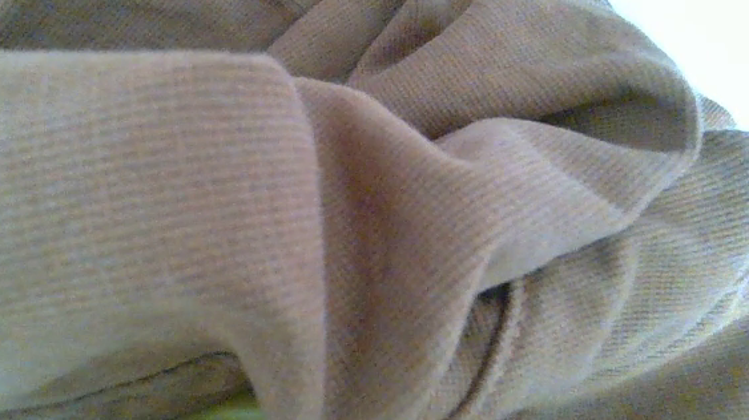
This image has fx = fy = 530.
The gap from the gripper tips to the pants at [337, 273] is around 4.0 centimeters.
